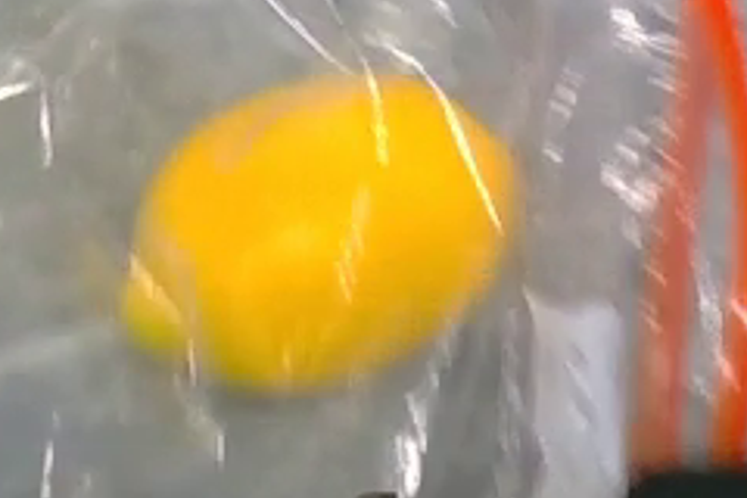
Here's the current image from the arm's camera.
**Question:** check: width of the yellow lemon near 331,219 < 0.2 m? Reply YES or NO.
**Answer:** YES

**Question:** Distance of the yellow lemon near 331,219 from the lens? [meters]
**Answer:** 0.242

